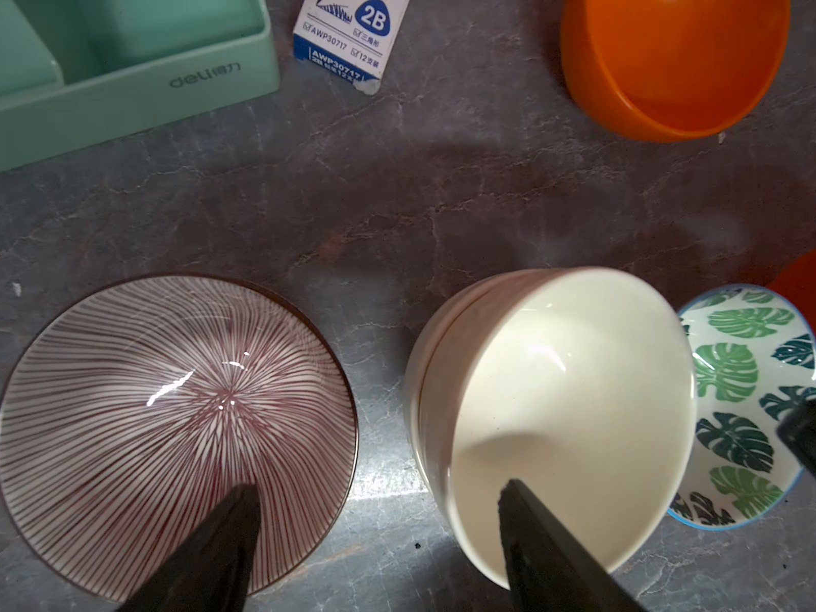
Q1. The purple-lined bowl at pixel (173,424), left or right of the fingertips, and how much, in centimeters? Round it. Answer in a sentence.
A1. That's 9 cm to the left.

Q2. If the gripper moves 8 cm in the direction it points, is it still short of the purple-lined bowl, or not? True or false?
A2. false

